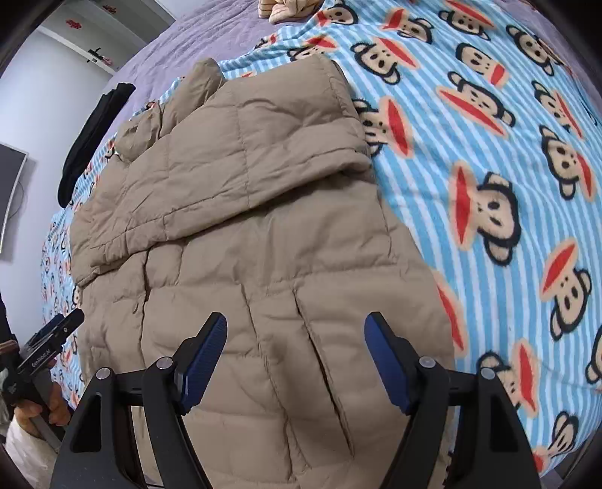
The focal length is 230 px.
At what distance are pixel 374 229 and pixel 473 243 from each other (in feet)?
0.279

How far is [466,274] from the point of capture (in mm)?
141

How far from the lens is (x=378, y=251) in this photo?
0.147m

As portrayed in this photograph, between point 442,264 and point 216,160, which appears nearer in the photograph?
point 442,264

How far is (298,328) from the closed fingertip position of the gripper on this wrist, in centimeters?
2.7

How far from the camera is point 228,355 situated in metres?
0.160

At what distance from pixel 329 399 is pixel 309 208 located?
13.5 cm

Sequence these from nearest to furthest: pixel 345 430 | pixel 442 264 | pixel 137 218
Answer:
1. pixel 345 430
2. pixel 442 264
3. pixel 137 218

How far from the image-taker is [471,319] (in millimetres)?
135

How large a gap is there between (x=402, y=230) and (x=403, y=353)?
0.101 meters

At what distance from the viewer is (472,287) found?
0.451ft

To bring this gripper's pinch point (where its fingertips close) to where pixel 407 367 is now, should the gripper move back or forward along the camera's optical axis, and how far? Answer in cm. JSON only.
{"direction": "back", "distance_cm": 6.1}

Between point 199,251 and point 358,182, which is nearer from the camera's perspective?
point 358,182

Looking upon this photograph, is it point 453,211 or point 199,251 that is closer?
point 453,211

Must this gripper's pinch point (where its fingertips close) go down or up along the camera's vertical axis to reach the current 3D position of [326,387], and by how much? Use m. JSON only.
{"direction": "down", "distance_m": 0.051}

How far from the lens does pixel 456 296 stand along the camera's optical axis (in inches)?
5.65

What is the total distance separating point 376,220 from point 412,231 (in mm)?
38

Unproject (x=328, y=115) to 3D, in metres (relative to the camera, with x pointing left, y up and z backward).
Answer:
(-0.029, 0.125, -0.174)

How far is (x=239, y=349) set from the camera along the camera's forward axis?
0.159 metres

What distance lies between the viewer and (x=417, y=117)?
0.167 meters

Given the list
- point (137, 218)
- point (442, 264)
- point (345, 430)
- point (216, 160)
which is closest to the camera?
point (345, 430)

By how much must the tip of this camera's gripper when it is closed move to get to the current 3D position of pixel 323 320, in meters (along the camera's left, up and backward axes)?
(-0.018, -0.005, -0.020)

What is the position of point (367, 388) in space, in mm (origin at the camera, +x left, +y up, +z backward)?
(-49, -87, -132)

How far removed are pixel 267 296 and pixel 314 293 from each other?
0.035 metres

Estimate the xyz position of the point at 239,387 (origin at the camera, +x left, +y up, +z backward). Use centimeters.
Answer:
(4.2, -9.7, -15.0)

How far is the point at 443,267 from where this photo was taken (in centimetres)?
15.0
